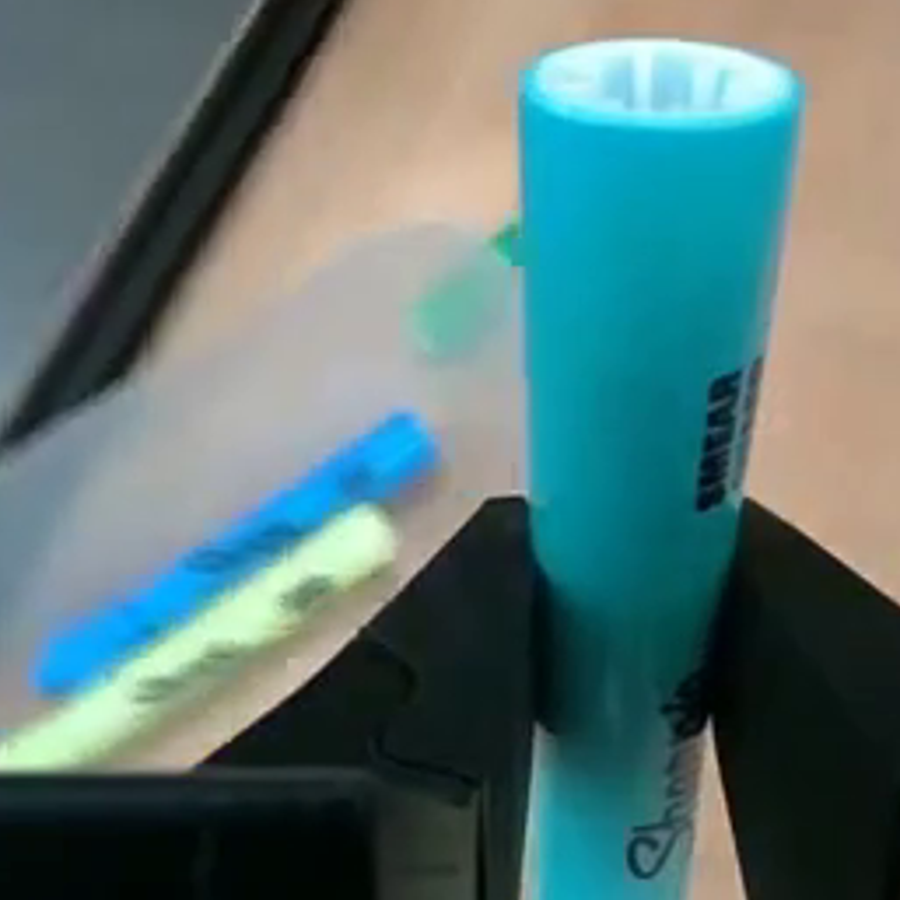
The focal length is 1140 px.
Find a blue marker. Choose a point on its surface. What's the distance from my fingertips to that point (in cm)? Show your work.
Where the fingertips would meet: at (626, 545), depth ≈ 11.0 cm
Blue marker: at (390, 457), depth ≈ 32.2 cm
Forward = object depth - fingertip depth = 32.2 - 11.0 = 21.2 cm
Right of the fingertips ≈ -4.7 cm
Down from the fingertips ≈ 1.2 cm
Total distance = √(forward² + right² + down²) = √(21.2² + (-4.7)² + 1.2²) = 21.7 cm
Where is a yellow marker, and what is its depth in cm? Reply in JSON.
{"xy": [344, 551], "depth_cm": 30.5}
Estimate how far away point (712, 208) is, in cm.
6.8
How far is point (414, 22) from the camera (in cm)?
44.6
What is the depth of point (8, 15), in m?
1.779
